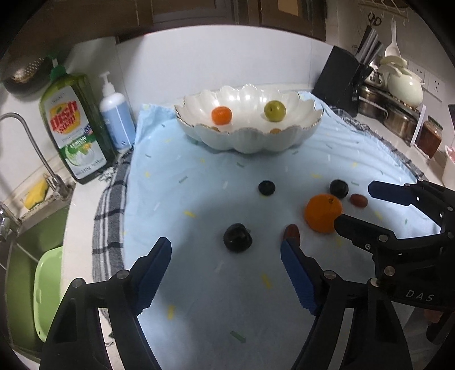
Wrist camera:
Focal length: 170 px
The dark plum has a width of 3 cm.
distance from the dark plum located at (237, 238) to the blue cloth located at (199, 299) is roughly 7 cm
